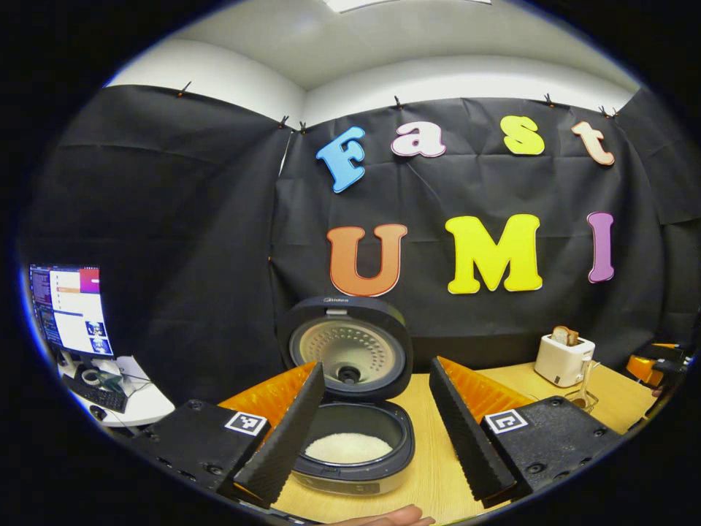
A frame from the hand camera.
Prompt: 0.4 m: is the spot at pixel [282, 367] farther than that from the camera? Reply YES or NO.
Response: YES

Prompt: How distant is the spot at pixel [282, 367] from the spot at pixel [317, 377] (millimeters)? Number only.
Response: 944

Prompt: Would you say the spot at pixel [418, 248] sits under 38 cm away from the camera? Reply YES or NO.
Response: NO

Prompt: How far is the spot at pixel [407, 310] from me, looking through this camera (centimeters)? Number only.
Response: 74.4

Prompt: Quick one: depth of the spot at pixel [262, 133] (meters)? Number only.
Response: 0.895

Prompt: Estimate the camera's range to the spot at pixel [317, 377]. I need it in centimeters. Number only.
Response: 12.5

